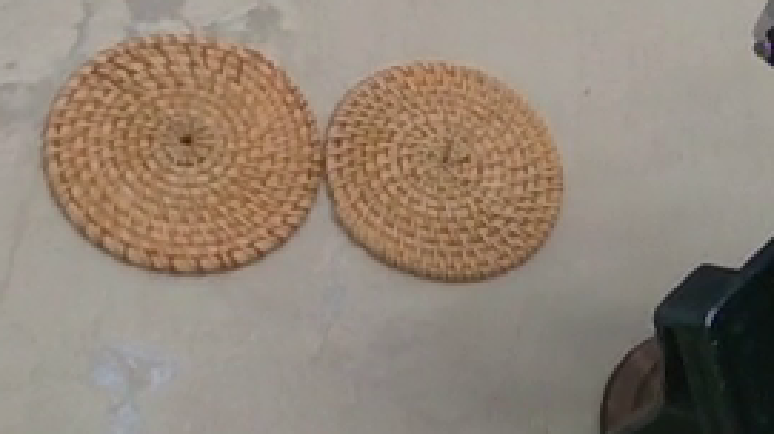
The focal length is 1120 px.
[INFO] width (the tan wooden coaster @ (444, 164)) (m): 0.096
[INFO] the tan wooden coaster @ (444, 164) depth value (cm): 44.4
